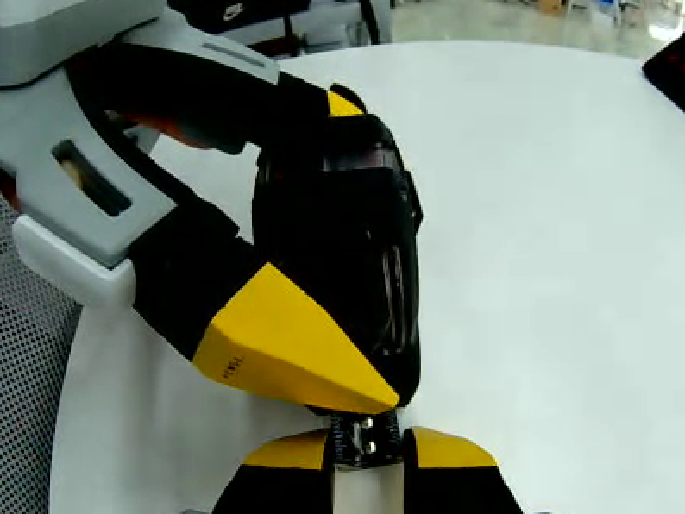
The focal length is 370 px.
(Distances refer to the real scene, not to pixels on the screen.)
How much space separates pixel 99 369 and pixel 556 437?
221 millimetres

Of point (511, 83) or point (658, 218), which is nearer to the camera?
point (658, 218)

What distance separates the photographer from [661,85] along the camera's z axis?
0.919ft

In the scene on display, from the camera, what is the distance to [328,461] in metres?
0.090

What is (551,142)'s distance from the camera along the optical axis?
22.5 centimetres

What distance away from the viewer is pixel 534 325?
14.6 cm

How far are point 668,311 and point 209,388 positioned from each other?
0.231 metres

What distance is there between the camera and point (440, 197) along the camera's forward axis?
203 millimetres

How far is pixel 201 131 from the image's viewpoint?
5.39 inches

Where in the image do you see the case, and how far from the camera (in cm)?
[351, 225], 8.6 cm

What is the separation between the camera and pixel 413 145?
0.773 ft

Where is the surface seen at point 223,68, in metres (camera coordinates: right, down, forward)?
(-0.046, -0.070, 0.119)

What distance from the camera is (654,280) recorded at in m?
0.145

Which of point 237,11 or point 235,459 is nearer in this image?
point 235,459

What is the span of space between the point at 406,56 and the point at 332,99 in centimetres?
27.2

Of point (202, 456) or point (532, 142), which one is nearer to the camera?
point (202, 456)

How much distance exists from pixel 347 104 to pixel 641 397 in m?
0.183

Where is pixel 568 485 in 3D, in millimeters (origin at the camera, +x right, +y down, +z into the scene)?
(84, 89, 100)
